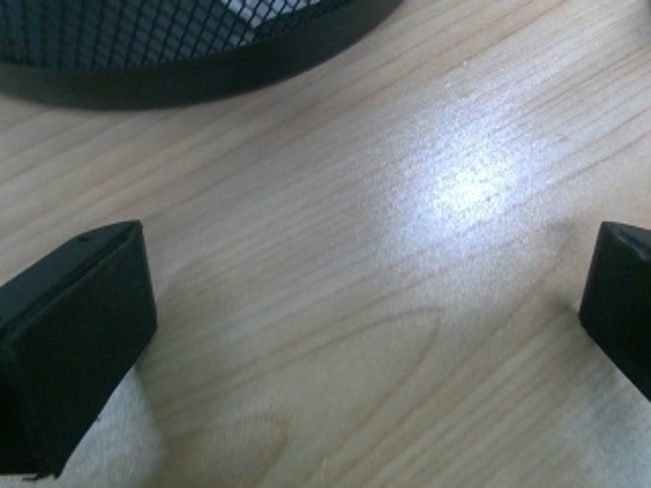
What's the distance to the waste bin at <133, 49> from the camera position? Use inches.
About 4.4 in.

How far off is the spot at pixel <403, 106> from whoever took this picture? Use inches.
About 5.2 in.

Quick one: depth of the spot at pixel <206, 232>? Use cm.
About 11.7 cm.

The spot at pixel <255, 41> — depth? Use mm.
About 118 mm.

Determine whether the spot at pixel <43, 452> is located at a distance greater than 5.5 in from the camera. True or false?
False.

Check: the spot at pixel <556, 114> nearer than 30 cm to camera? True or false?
True.

